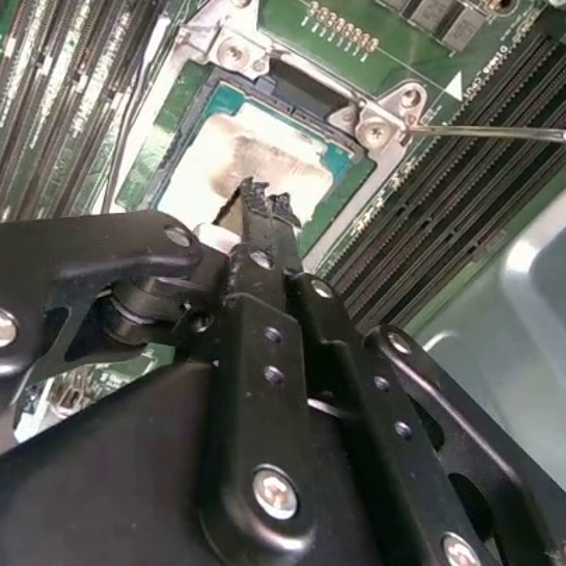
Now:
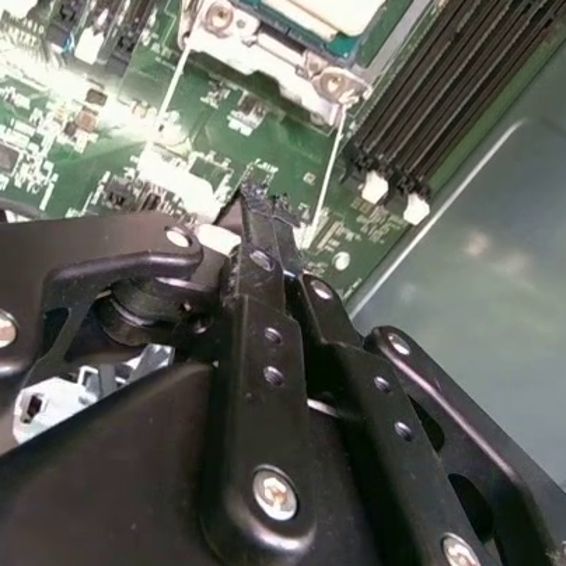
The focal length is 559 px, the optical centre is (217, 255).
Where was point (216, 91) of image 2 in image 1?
hidden
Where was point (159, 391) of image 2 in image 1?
on the gripper
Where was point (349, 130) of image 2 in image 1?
hidden
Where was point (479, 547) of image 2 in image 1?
on the gripper
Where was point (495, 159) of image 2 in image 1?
hidden
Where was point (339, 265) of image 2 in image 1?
hidden
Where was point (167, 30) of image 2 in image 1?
hidden
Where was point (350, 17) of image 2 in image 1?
hidden
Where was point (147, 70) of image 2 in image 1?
hidden
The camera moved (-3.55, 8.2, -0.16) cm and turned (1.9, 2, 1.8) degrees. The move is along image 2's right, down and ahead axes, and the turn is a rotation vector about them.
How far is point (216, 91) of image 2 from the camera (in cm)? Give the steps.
In image 1: hidden, so can't triangulate
Depth ≈ 20.4 cm
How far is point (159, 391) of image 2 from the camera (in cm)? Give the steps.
In image 1: it moves with the camera, so can't triangulate
Depth ≈ 7.8 cm
